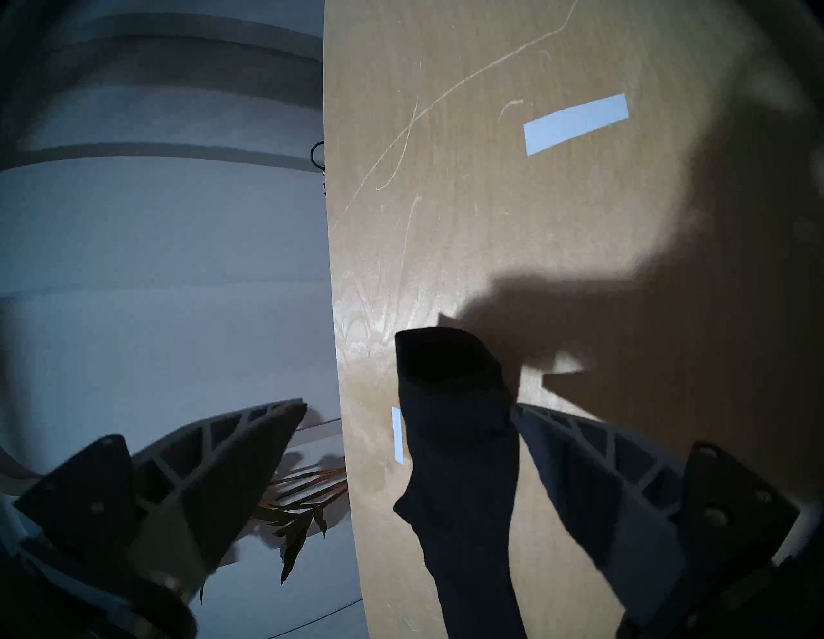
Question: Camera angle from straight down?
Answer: About 53°.

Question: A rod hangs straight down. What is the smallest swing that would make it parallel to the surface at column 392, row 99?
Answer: About 90°.

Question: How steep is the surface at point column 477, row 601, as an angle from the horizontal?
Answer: About 6°.

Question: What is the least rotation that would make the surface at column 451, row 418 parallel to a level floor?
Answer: About 63°.

